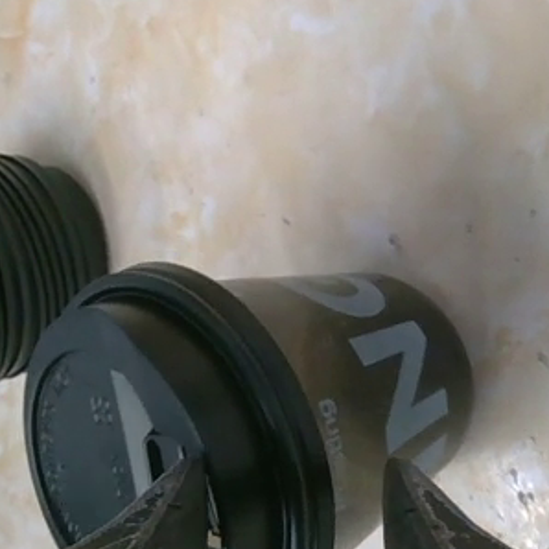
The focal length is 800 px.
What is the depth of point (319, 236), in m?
0.258
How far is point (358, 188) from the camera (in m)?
0.244
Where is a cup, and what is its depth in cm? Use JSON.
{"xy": [292, 378], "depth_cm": 15.5}
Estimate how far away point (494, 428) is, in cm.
22.9
